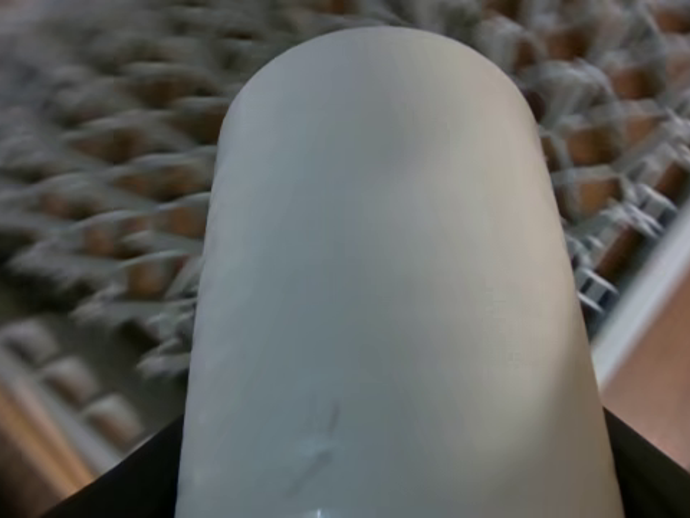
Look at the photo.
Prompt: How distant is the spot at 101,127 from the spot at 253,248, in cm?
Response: 36.4 centimeters

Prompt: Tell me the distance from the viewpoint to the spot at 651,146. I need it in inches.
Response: 10.7 inches

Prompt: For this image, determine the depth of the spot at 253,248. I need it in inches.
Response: 2.8 inches

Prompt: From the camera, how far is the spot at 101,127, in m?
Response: 0.375 meters

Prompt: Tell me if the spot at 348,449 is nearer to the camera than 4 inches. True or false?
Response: True

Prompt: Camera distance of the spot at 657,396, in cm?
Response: 29.0 centimeters

